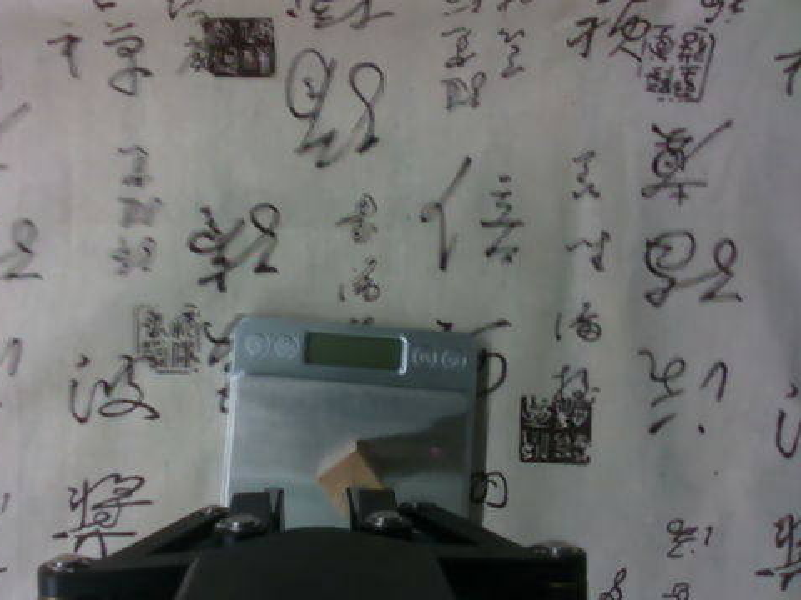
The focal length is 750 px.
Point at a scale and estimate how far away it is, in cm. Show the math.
Location: (346, 390)
Opposite edges: (229, 419), (473, 436)
Span in pixels = √((473 - 229)² + (436 - 419)²) = 245 px
Real span ≈ 10.2 cm
Distance = focal length × real span / span in pixels = 750 × 10.2 / 245 = 31.2 cm
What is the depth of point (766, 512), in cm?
31.9
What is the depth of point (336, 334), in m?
0.317
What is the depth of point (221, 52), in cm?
32.5
